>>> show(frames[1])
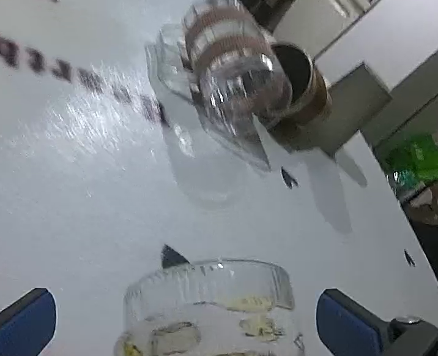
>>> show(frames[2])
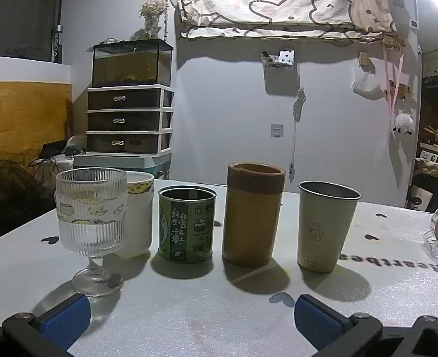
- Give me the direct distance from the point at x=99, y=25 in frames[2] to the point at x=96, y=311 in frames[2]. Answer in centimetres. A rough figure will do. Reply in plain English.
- About 149 cm apart.
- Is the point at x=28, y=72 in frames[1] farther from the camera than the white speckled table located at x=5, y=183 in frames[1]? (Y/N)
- Y.
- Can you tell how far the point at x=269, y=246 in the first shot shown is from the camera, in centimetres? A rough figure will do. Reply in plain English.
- Close to 34 cm.
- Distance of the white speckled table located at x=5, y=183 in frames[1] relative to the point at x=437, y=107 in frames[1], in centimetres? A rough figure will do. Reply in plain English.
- It comes to 208 cm.
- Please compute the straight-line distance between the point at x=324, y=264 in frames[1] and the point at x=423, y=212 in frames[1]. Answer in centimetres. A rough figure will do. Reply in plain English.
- Just about 147 cm.
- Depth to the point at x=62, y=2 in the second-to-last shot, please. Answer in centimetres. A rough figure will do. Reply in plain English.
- The point at x=62, y=2 in the second-to-last shot sits about 34 cm away.
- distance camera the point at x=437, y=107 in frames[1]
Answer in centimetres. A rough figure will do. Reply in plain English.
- Approximately 193 cm.
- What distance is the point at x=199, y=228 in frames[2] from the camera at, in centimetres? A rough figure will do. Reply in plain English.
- About 37 cm from the camera.
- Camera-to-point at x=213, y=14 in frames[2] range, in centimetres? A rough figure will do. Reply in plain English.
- It's 122 cm away.
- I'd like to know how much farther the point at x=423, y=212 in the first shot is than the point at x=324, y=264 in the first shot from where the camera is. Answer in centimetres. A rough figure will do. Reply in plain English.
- The point at x=423, y=212 in the first shot is 128 cm farther back.
